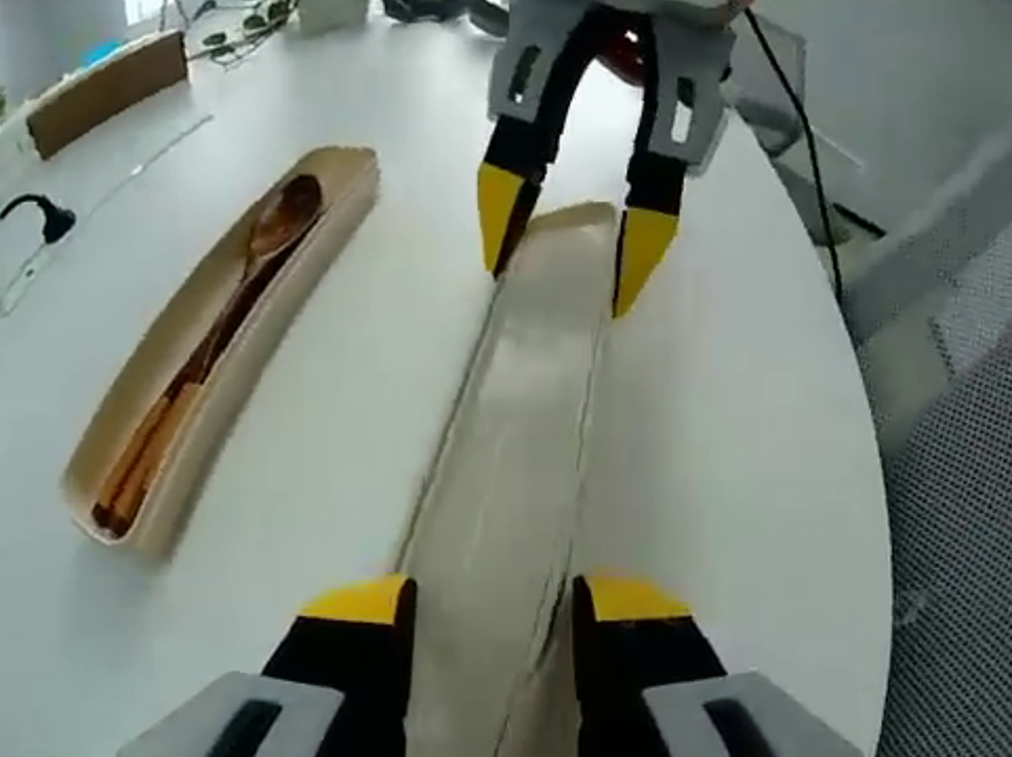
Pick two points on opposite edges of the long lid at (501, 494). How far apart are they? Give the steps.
Physical size ~ 5.1 cm
Opposite edges: (431, 475), (580, 515)
Size in pixels = sqrt((580 - 431)**2 + (515 - 475)**2) = 154 px
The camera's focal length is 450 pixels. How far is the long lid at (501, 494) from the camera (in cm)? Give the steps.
Depth = focal length * physical size / size in pixels = 450 * 5.1 / 154 = 14.9 cm
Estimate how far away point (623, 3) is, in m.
0.118
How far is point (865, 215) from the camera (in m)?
1.904
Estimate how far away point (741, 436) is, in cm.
16.8
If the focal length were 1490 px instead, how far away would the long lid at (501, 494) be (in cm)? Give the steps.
Depth = focal length * physical size / size in pixels = 1490 * 5.1 / 154 = 49.3 cm
